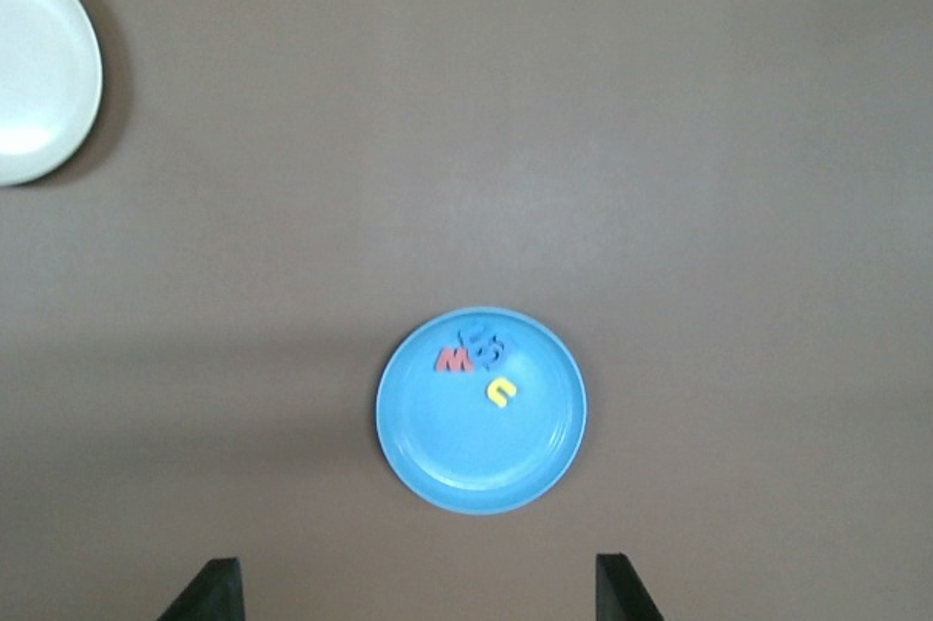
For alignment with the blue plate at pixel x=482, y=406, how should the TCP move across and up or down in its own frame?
0.036 m right and 0.047 m down
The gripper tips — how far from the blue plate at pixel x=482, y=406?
roughly 0.418 m
